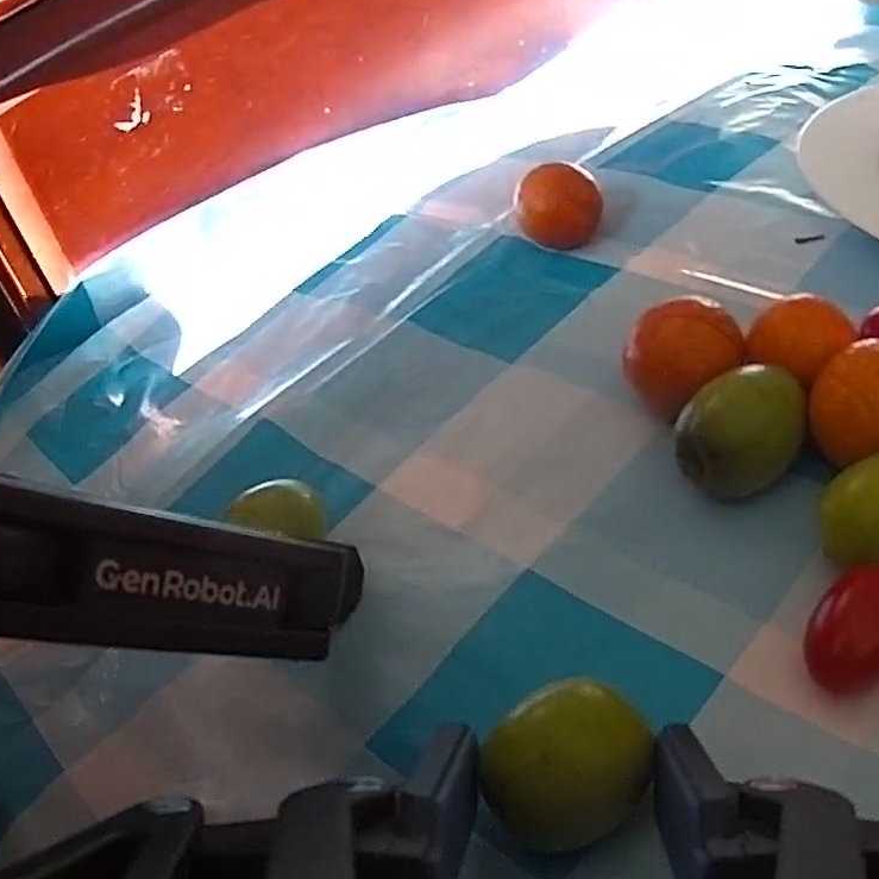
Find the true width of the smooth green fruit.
Approx. 1.1 inches.
